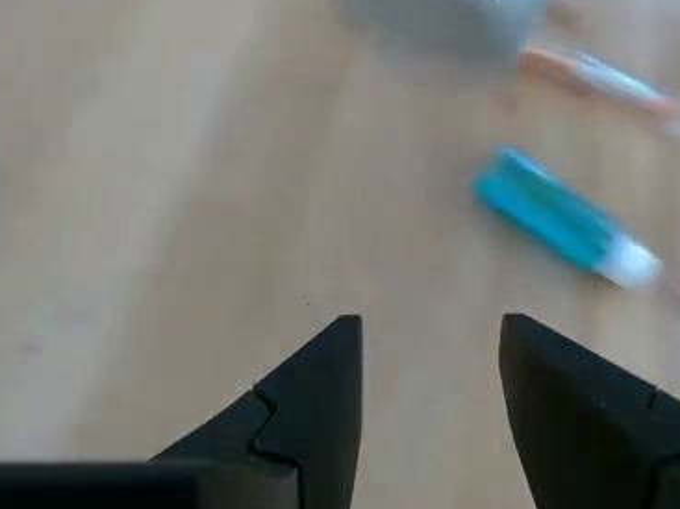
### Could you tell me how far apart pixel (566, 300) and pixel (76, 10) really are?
Around 9.9 in

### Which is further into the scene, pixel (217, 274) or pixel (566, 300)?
Pixel (566, 300)

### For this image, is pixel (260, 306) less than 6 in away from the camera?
No

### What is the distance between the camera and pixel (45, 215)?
Around 8.7 in

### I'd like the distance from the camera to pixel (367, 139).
Around 10.8 in

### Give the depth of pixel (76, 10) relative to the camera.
Around 10.0 in

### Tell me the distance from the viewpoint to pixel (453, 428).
Around 9.3 in

